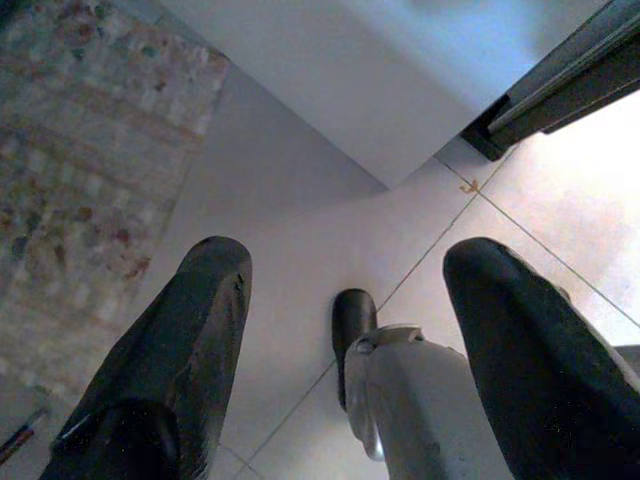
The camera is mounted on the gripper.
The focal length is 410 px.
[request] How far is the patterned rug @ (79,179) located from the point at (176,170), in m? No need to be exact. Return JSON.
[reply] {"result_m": 0.16}
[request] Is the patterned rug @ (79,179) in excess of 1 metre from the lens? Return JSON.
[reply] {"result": false}
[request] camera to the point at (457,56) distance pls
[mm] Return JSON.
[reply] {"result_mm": 204}
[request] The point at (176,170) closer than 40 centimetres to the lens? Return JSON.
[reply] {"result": false}
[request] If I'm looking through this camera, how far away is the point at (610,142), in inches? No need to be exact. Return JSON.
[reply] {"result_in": 25}
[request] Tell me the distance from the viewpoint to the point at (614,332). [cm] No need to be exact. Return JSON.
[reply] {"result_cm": 61}
